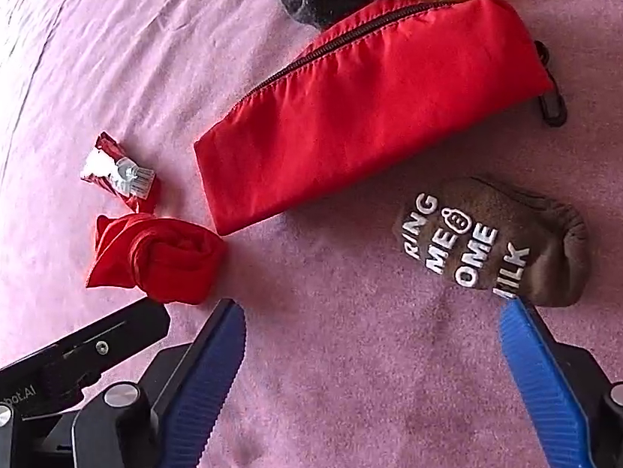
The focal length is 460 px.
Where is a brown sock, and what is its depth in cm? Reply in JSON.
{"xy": [485, 232], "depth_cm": 20.1}
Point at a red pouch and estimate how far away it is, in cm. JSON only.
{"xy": [397, 76], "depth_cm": 21.6}
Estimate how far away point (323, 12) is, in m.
0.262
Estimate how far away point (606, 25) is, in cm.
21.5
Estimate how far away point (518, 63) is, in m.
0.191
